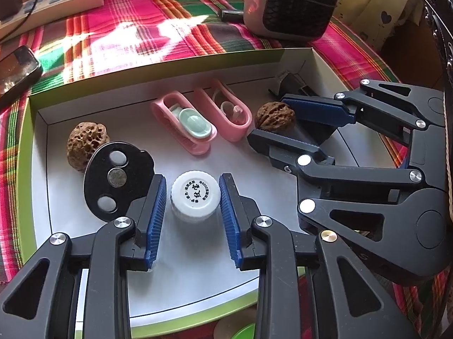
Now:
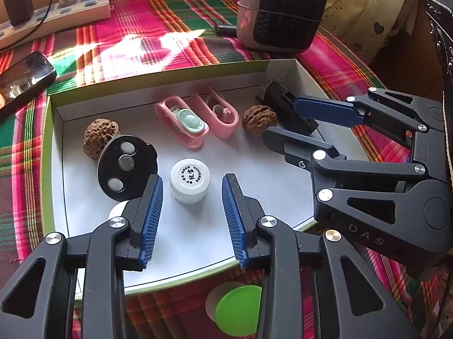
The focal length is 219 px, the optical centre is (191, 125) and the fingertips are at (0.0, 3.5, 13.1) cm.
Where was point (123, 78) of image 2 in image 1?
[116, 72]
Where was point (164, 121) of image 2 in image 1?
[163, 122]
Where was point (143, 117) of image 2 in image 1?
[138, 118]
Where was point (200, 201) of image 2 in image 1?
[207, 220]
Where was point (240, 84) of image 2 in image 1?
[251, 76]
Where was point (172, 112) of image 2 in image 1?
[172, 113]
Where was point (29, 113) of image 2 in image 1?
[12, 116]
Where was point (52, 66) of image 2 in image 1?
[38, 61]
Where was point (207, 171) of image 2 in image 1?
[216, 186]
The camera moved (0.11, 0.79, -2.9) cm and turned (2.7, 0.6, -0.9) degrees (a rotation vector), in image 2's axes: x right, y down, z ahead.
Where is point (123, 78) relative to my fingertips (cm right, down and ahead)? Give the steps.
Same point in image 1: (116, 72)
Lens distortion: small
Corrected for the turn = (116, 72) rotated by (-2.7, -0.6, 0.9) degrees = (115, 81)
Disparity in x = 115 − 123 = -8 px, too small to triangulate
Depth ≈ 16.2 cm
Right of the camera ≈ -5.3 cm
Down from the camera ≈ -3.6 cm
From the fingertips = (right, down, depth) − fingertips = (-5.3, -3.6, 16.2) − (0.0, 3.5, 13.1) = (-5.3, -7.1, 3.1) cm
Is that point where the fingertips would close? no
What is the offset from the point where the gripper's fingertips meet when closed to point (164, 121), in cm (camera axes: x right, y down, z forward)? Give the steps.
Same point in image 1: (163, 122)
Lens distortion: small
Corrected for the turn = (163, 122) rotated by (-2.7, -0.6, 0.9) degrees = (161, 132)
Disparity in y = 132 − 121 = 11 px
Pixels from centre = 132 − 125 = 7 px
Depth = (focal length × move down − pixels from centre × move ahead) ÷ disparity = (219 × 0.79 − 7 × (-2.9)) ÷ 11 = (173.01 − (-20.3)) ÷ 11 = 193.31 ÷ 11 = 17.6 cm
Right of the camera = (x − centre x) × depth ÷ focal length = (164 − 191) × 17.6 ÷ 219 = -2.2 cm
Down from the camera = (y − centre y) × depth ÷ focal length = (121 − 125) × 17.6 ÷ 219 = -0.3 cm
From the fingertips = (right, down, depth) − fingertips = (-2.2, -0.3, 17.6) − (0.0, 3.5, 13.1) = (-2.2, -3.8, 4.5) cm
Is that point where the fingertips would close? no
